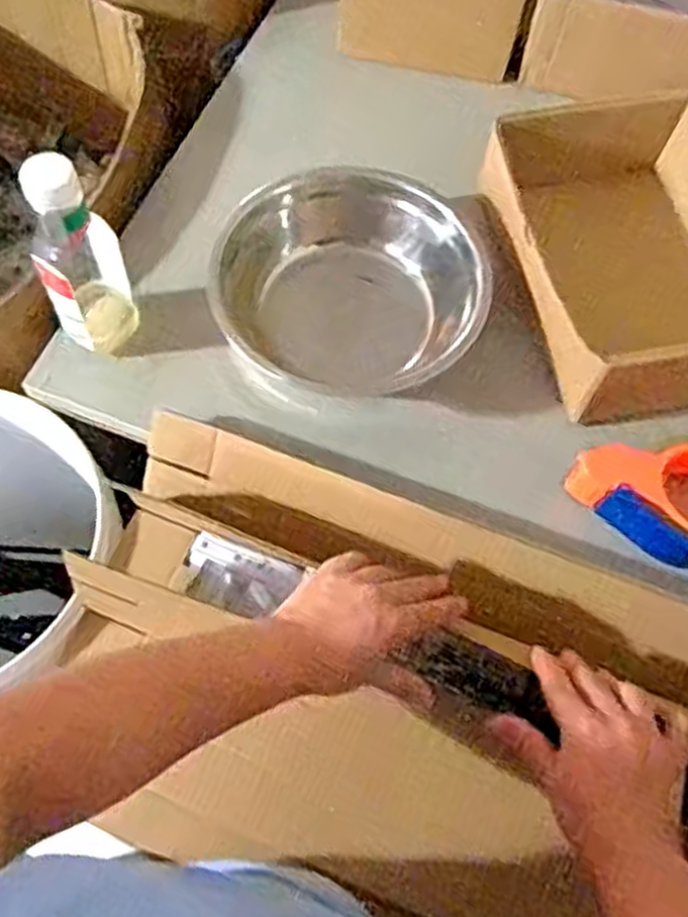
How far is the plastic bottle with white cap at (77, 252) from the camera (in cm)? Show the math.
Edge pixels: (31, 155), (119, 350)
Physical span ≈ 18.2 cm
Apparent span = √((119 − 31)² + (350 − 155)²) = 214 px
Focal length ≈ 800 px
Depth = focal length × physical span ÷ apparent span = 800 × 18.2 ÷ 214 = 68.0 cm
